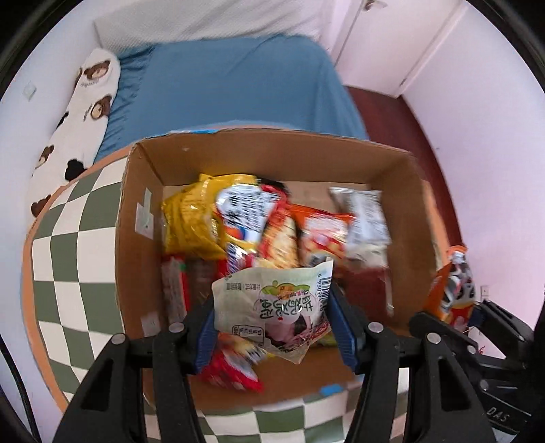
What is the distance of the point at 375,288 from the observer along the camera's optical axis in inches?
9.45

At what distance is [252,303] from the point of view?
0.305ft

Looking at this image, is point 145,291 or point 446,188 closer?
point 145,291

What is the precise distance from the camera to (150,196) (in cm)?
20.1

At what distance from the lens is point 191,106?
0.697m

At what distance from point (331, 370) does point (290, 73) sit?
1093 millimetres

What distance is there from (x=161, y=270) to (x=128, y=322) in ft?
0.313

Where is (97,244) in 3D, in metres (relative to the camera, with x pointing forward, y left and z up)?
(0.205, 0.238, -0.017)

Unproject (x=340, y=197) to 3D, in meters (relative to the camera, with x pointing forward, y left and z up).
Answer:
(0.283, -0.093, 0.048)

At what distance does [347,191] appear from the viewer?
0.281 m

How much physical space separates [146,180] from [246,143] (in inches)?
4.42

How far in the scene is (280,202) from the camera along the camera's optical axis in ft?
0.815

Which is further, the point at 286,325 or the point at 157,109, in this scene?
the point at 157,109

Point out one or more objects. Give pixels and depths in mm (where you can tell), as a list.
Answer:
- pale cream snack packet (273, 307): 93 mm
- green-and-cream checkered table (68, 273)
- blue-sheeted bed (232, 85): 743 mm
- open brown cardboard box (136, 218): 168 mm

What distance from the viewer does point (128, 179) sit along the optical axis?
148mm

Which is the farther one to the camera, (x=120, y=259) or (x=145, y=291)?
(x=145, y=291)

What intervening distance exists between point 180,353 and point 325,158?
9.34 inches

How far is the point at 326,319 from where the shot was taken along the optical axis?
102 millimetres
